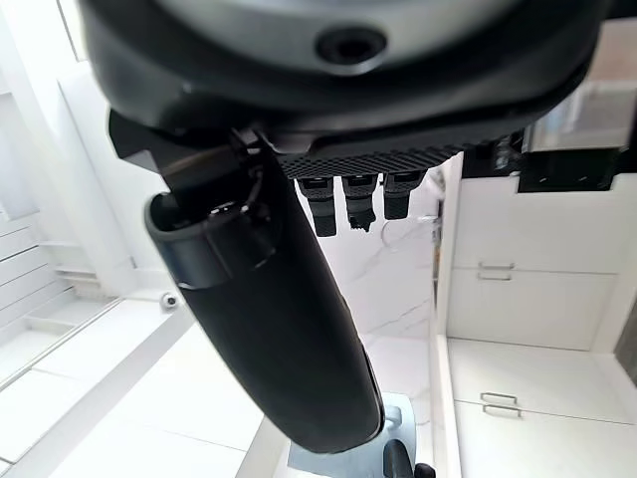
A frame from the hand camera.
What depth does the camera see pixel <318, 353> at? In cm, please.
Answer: 8.0 centimeters
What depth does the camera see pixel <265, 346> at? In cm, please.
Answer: 7.4 centimeters
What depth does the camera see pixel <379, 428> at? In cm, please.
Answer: 11.6 centimeters
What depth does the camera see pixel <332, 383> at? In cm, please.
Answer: 8.6 centimeters
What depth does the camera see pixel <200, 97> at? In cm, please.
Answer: 4.8 centimeters
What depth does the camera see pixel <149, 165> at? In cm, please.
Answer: 6.0 centimeters
